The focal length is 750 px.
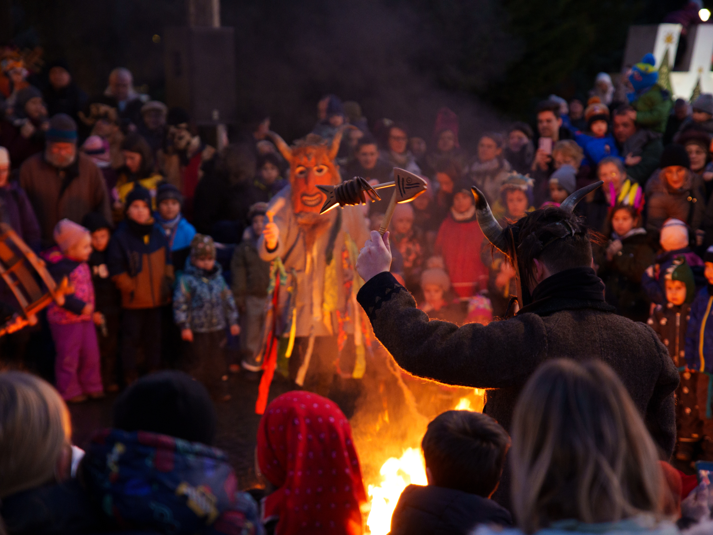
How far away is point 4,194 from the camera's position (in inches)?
247

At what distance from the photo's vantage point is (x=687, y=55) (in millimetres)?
13083

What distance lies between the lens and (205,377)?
6.33 m

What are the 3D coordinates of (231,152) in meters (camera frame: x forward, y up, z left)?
(7.48, 1.14, 1.24)

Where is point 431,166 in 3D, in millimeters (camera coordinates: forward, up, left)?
(8530, 1156, -849)

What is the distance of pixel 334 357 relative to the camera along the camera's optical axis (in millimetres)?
5912

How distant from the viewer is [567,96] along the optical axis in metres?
17.7

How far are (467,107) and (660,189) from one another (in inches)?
255

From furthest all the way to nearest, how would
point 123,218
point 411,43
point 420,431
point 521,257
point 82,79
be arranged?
point 82,79, point 411,43, point 123,218, point 420,431, point 521,257

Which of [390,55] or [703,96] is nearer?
[703,96]

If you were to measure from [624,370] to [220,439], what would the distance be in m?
3.80

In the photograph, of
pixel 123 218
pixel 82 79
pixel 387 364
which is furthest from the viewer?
pixel 82 79

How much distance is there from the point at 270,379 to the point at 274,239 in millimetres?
1011

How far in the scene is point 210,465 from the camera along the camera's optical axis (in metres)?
1.70

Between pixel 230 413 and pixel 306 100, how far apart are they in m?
8.39

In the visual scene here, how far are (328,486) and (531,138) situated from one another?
25.5ft

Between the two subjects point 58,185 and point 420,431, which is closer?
point 420,431

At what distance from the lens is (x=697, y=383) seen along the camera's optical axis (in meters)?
5.17

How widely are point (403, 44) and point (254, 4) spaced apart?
3255mm

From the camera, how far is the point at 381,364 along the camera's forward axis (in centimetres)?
597

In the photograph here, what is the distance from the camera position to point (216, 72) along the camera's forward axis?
29.1ft

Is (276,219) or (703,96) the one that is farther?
(703,96)

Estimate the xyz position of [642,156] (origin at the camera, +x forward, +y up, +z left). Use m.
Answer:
(7.46, 1.11, -2.87)
